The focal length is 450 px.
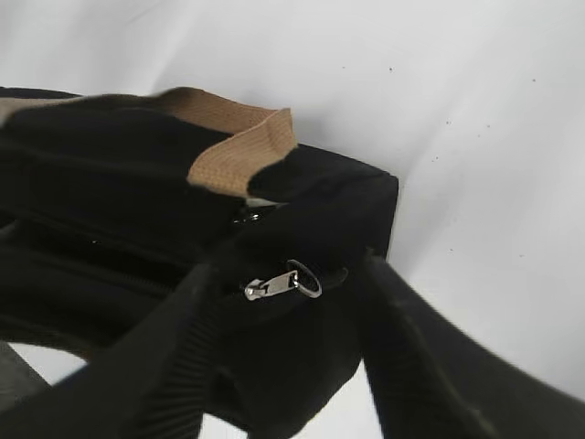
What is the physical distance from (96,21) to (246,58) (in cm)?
15.3

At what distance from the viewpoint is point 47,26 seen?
0.426 metres

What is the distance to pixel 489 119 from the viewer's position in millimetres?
320

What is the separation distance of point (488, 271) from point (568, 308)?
0.055m

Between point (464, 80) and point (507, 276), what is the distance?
0.143 meters

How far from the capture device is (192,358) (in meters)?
0.074

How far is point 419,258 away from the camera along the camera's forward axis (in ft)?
1.097

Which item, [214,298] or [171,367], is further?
[214,298]

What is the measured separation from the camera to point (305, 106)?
1.170 ft

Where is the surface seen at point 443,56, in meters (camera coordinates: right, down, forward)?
(0.108, -0.106, 0.327)

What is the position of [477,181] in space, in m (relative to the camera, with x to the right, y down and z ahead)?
(0.131, -0.015, 0.322)

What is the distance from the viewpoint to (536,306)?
12.34 inches

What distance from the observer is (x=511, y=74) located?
1.033ft

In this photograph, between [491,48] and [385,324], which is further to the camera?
[491,48]

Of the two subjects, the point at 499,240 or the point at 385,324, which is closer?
the point at 385,324

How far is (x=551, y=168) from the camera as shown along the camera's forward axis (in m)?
0.309

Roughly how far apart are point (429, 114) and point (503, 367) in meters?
0.283

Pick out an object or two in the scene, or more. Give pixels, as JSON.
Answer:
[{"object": "zipper", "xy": [283, 283]}]
